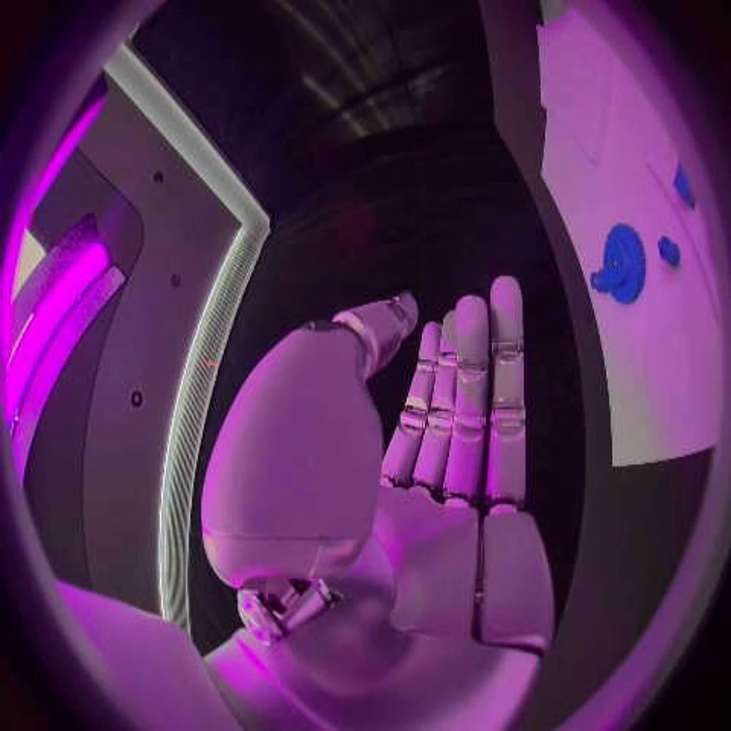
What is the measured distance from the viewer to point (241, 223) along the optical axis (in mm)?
1692

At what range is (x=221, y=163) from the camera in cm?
137.7

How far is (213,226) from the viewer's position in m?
1.434
